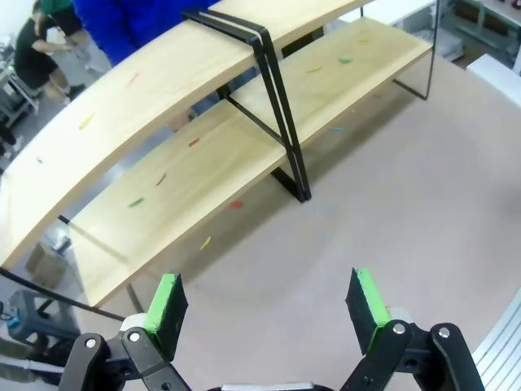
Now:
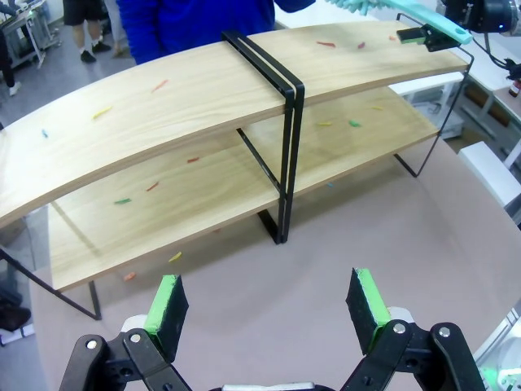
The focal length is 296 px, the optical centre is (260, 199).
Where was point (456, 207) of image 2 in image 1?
[474, 120]
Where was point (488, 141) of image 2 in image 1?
[492, 53]
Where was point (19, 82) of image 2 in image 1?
[22, 136]
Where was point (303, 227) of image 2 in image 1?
[325, 178]
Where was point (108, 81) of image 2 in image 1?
[86, 92]
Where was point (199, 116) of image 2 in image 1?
[174, 91]
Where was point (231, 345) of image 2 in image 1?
[281, 316]
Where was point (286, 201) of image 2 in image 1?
[295, 154]
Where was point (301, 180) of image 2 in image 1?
[305, 129]
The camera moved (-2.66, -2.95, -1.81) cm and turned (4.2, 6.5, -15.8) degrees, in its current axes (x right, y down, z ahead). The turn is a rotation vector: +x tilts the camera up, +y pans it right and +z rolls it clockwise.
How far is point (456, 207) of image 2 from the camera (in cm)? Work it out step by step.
Same point in image 1: (474, 120)
Lens distortion: too large to triangulate
Depth by eye: about 64.3 cm
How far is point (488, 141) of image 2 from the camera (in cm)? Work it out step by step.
Same point in image 1: (492, 53)
Lens distortion: too large to triangulate
Depth by eye: about 197.3 cm
